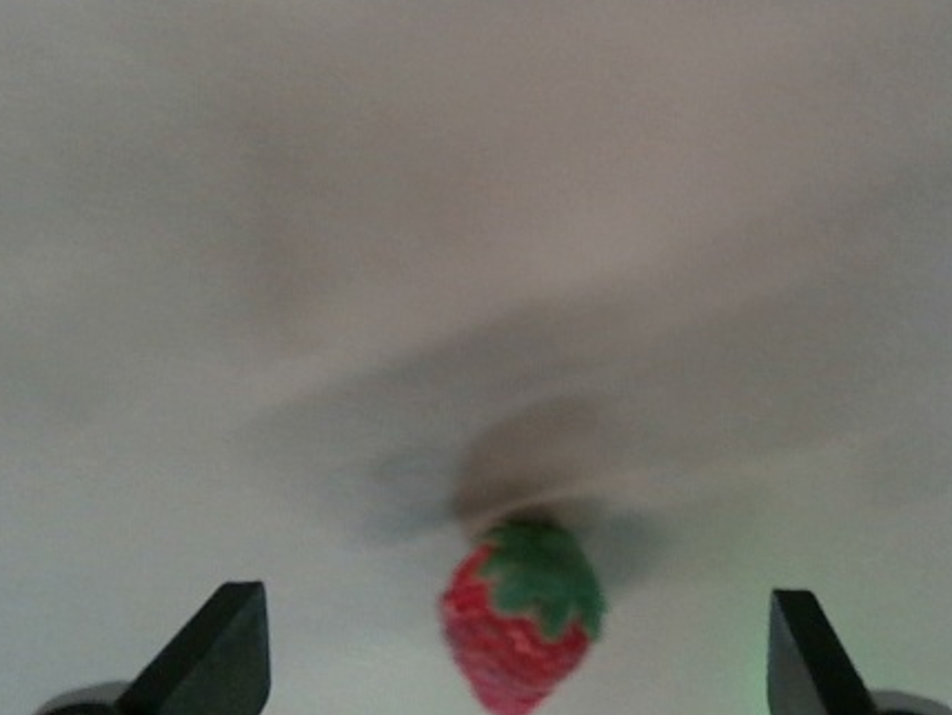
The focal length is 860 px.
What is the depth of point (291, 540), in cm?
17.9
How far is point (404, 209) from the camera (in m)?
0.136
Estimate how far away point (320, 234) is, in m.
0.137
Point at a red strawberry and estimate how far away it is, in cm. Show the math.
Position in the image: (520, 609)
Edge pixels: (462, 669), (580, 551)
Size in the image = sqrt((580 - 462)^2 + (669 - 551)^2) = 167 px
Actual size: about 3.3 cm
Distance from the camera = focal length * actual size / size in the image = 860 * 3.3 / 167 = 17.0 cm
